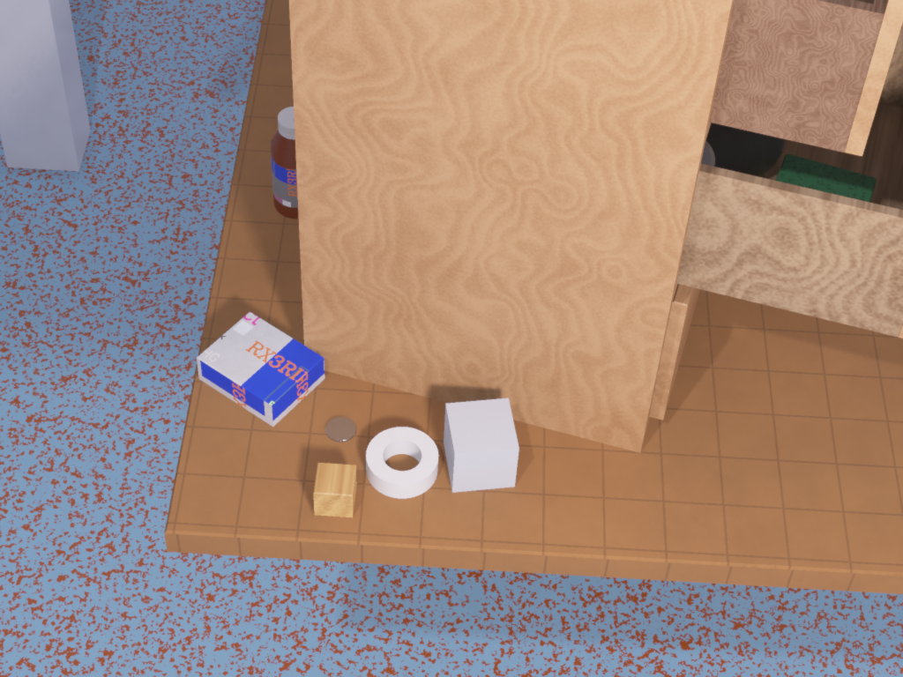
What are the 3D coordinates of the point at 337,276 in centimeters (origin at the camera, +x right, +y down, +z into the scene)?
(-9.2, -5.0, 134.2)

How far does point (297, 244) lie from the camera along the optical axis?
153.6cm

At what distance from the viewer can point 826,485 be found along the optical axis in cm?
137.6

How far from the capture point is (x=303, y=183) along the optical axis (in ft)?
4.184

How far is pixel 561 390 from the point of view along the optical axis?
1363 millimetres

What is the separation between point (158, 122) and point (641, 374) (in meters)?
1.755

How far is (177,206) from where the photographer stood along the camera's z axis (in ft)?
9.049

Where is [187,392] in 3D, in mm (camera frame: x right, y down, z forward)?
(-397, 82, 2497)

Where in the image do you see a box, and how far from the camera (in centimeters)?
(261, 368), 139.7 centimeters

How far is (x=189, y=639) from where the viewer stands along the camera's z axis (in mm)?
2218

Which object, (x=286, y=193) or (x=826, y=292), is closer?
(x=826, y=292)

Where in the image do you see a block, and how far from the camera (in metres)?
(335, 489), 1.316 metres

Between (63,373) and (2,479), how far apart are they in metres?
0.208

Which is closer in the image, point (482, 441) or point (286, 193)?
point (482, 441)

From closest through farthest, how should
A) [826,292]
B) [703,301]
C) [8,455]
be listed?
[826,292]
[703,301]
[8,455]

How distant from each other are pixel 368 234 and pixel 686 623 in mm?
1143

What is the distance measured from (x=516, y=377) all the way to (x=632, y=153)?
27.6cm

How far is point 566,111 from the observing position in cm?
114.5

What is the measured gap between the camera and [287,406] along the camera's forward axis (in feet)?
4.581
